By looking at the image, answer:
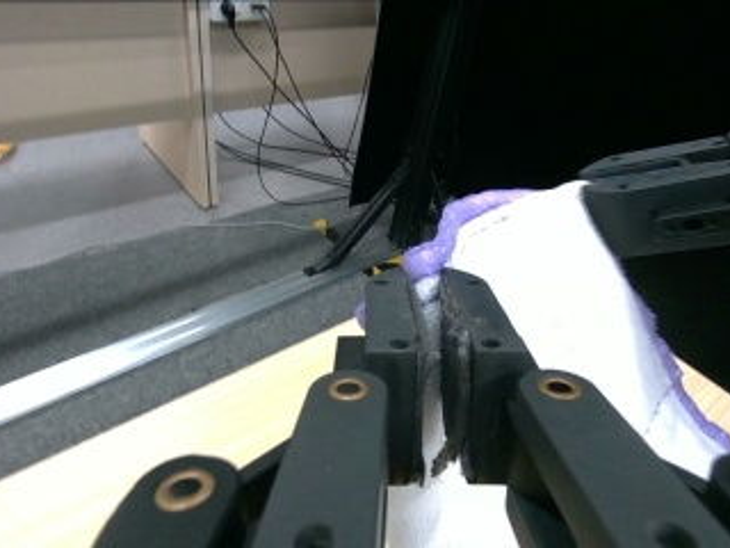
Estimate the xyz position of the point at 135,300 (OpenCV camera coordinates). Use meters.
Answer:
(-0.592, 0.068, 1.302)

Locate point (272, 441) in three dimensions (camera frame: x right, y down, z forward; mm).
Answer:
(-69, 126, 373)

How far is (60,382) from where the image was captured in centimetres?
107.7

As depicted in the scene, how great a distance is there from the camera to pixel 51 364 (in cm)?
112.4

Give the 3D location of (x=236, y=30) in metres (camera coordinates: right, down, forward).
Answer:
(-0.352, -0.667, 1.367)

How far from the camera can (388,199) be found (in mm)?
1466

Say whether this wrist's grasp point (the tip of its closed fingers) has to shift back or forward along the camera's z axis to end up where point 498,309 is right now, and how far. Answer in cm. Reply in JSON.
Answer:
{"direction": "back", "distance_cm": 2.8}

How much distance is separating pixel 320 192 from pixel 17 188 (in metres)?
0.954

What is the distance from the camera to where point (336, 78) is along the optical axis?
1.659m

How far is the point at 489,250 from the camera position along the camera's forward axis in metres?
0.114

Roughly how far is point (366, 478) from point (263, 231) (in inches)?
62.21

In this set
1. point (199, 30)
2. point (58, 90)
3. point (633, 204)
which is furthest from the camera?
point (199, 30)

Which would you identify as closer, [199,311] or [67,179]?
[199,311]

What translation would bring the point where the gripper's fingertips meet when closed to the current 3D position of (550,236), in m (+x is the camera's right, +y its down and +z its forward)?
(0.031, -0.017, 0.004)

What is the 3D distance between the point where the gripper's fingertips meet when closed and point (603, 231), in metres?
0.066

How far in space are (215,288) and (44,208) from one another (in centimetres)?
62.6

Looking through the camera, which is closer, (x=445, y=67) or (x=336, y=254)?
(x=445, y=67)

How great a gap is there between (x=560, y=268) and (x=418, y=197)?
1.393 m

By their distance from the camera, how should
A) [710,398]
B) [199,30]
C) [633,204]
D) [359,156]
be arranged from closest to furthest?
[633,204]
[710,398]
[199,30]
[359,156]

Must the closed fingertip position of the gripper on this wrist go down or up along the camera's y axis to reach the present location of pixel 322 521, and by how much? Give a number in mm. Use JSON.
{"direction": "down", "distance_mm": 16}

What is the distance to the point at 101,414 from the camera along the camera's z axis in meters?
1.051

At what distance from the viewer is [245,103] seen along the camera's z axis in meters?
1.518

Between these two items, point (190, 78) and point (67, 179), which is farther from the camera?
point (67, 179)

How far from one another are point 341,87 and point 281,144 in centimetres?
44.7

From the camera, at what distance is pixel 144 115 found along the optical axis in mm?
1364

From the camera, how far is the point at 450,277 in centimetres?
9.8

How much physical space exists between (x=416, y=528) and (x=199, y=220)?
161.3 cm
